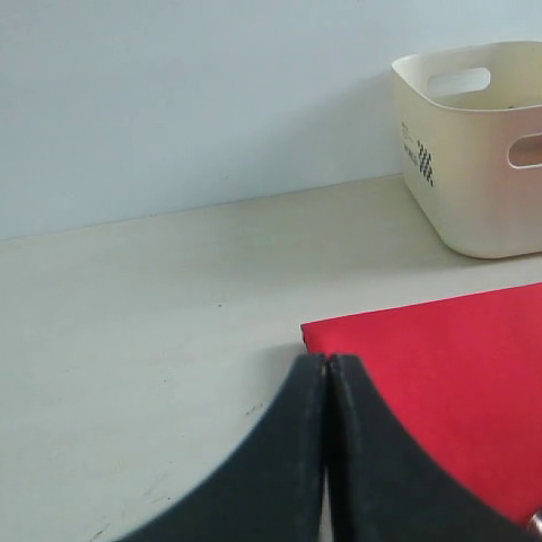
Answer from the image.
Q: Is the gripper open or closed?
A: Closed, or very nearly
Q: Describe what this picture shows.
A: Dark gripper fingers point over a pale, lightly marked surface with a flat red item on the right and a cream plastic bin with handle holes behind it, near a plain wall.
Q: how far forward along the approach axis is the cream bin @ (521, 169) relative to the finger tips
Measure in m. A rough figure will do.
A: about 0.35 m
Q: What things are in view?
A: Cream bin, red cloth-like item, pale tabletop, wall, dark gripper fingers, part of a shiny object
